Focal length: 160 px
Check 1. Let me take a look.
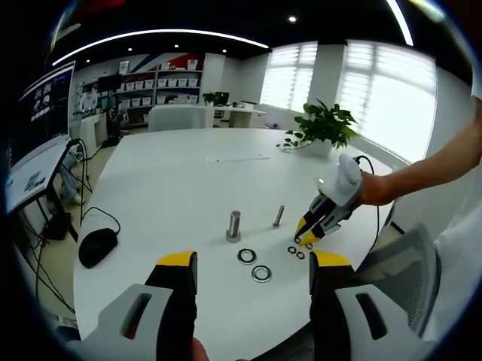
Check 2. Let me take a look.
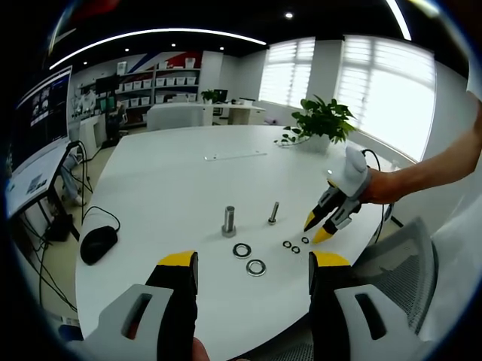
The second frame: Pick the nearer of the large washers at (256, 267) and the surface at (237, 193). large washers at (256, 267)
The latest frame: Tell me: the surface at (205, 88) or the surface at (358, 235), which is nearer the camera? surface at (358, 235)
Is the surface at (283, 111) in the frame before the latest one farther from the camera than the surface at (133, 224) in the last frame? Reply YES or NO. YES
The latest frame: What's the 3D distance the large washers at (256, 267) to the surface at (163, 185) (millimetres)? 351
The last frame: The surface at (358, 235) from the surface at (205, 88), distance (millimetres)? 5305
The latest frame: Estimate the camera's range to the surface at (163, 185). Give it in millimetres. 429
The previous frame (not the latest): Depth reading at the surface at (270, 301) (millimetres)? 208
